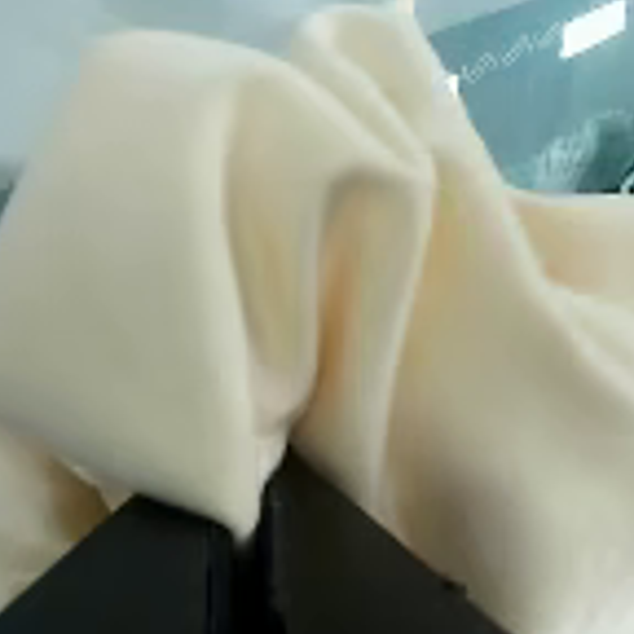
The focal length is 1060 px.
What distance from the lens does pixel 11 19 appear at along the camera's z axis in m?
0.179

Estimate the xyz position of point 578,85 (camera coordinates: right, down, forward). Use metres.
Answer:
(0.120, -0.106, 0.494)

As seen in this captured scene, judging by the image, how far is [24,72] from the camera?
18.6 centimetres

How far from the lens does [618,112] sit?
0.576 m

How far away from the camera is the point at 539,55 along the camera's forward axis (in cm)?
43.1

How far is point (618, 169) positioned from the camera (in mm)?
618

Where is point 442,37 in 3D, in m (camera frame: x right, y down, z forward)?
(0.040, -0.090, 0.341)

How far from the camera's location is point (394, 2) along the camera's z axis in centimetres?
29.6

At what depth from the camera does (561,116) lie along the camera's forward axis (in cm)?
48.4

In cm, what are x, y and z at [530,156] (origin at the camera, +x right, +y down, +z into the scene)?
(9.2, -7.0, 46.4)

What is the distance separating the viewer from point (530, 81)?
43.1cm

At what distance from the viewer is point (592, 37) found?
0.488 m
